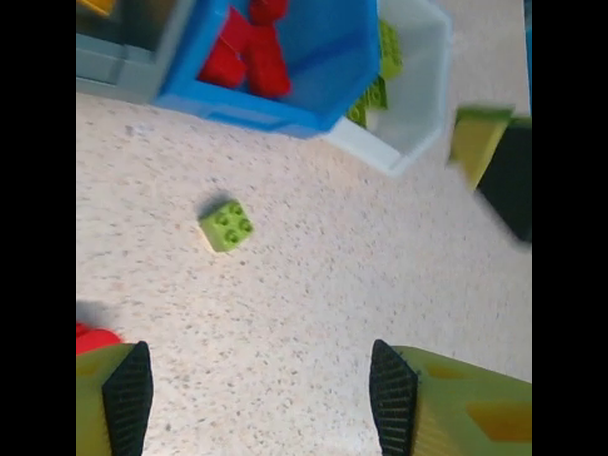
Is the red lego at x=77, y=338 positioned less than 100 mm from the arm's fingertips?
No
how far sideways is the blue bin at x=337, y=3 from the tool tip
Right: 61 mm
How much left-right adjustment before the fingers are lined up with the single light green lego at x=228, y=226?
Left: 27 mm
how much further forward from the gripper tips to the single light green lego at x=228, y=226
264 mm
